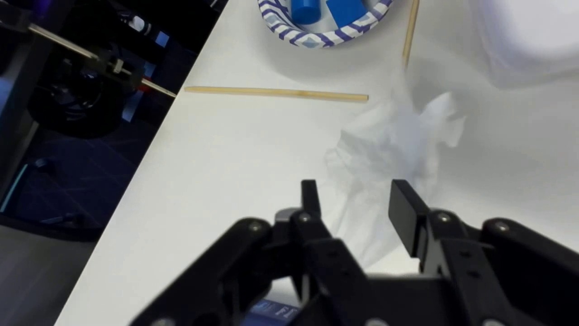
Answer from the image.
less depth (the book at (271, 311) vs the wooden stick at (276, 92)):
book
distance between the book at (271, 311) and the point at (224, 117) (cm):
20.5
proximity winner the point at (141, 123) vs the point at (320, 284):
point at (320, 284)
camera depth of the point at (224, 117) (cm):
36.8
